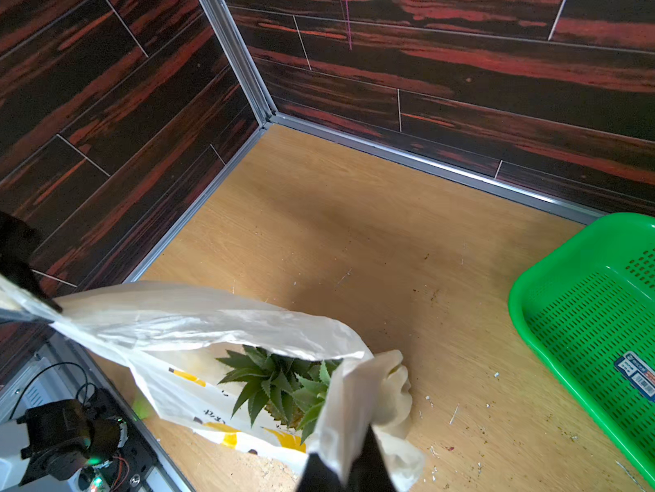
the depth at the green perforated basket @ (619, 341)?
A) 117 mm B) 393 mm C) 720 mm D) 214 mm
B) 393 mm
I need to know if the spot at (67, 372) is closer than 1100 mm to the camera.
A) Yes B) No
A) Yes
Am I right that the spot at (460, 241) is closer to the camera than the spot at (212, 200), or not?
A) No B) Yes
B) Yes
